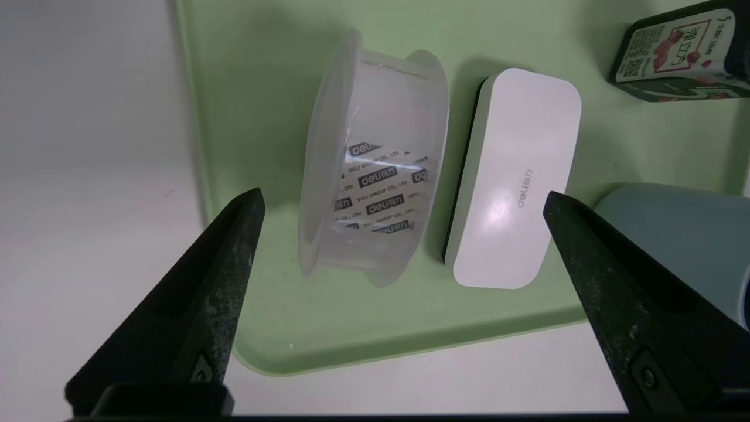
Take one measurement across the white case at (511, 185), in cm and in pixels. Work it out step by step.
True span ≈ 12.9 cm
Opposite edges: (489, 288), (537, 73)
Apparent span = √((537 - 489)² + (288 - 73)²) = 220 px
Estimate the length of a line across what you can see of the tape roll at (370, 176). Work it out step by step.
True span ≈ 8.1 cm
Opposite edges: (357, 268), (388, 55)
Apparent span = √((388 - 357)² + (268 - 55)²) = 215 px
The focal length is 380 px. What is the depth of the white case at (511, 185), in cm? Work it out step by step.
Depth = focal length · true span / apparent span = 380 · 12.9 / 220 = 22.3 cm
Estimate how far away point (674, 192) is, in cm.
22.7
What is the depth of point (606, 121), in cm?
25.7
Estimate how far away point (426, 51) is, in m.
0.215
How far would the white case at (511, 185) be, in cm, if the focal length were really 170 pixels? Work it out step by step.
Depth = focal length · true span / apparent span = 170 · 12.9 / 220 = 10.0 cm
